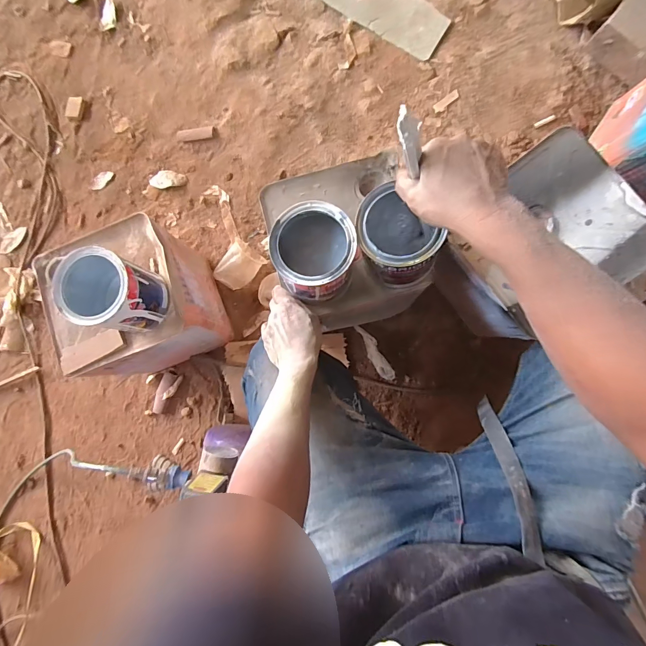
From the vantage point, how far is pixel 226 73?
879mm

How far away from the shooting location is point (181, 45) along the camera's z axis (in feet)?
3.01

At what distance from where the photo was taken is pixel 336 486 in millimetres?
469

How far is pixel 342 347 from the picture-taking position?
0.81 meters

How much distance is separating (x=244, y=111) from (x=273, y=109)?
74mm

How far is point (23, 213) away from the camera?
0.92 meters

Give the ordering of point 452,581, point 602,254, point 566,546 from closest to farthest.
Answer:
point 452,581
point 566,546
point 602,254

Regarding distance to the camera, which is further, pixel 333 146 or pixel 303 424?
pixel 333 146

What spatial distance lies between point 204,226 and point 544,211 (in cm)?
70.7

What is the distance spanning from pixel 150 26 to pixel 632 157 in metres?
1.17

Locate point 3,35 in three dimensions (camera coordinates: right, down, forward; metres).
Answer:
(-0.931, -0.833, 0.987)

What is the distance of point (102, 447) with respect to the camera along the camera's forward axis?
0.83 metres

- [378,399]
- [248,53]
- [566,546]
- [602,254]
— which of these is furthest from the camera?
[248,53]

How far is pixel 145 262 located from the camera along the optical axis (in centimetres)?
61.1

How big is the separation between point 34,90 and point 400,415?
4.431 feet

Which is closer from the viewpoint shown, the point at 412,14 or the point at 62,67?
the point at 412,14

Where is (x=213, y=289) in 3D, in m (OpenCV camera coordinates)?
(-0.252, -0.075, 0.799)

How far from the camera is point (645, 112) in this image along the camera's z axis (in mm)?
628

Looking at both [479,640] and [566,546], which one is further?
[566,546]

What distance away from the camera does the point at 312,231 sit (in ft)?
1.57

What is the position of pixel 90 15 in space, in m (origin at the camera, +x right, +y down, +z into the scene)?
(-0.663, -0.871, 0.978)

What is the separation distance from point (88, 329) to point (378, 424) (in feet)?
1.70

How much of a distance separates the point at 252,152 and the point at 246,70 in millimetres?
209
